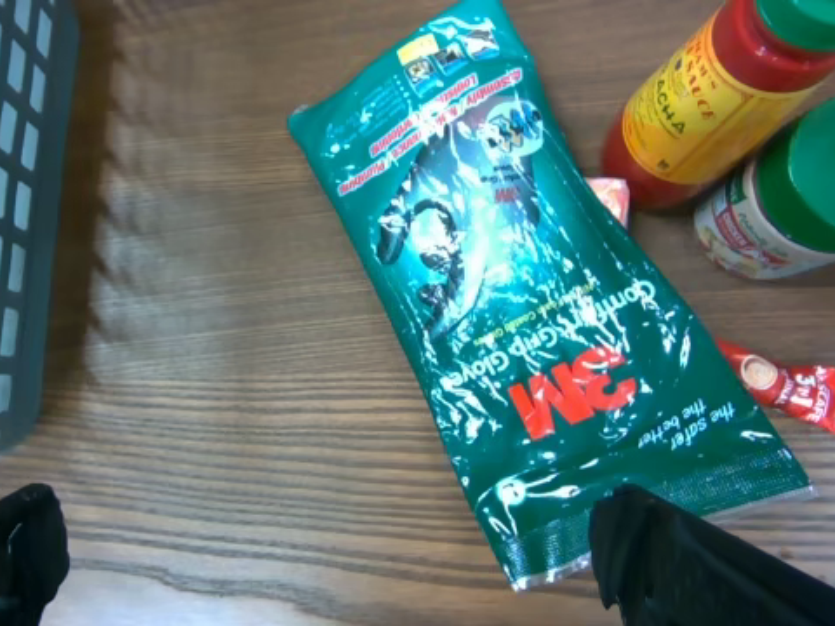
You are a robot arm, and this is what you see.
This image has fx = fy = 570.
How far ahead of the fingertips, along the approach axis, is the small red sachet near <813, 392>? 16.8 cm
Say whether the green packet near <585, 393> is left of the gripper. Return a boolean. False
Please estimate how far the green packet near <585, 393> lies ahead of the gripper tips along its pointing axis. 15.7 cm
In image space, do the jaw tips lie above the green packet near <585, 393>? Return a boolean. False
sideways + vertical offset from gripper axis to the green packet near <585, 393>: Right by 12.0 cm, down by 8.2 cm
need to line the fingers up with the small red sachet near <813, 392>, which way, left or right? Right
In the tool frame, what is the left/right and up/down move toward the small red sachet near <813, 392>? Right by 24.2 cm, down by 8.8 cm
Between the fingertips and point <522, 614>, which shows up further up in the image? The fingertips
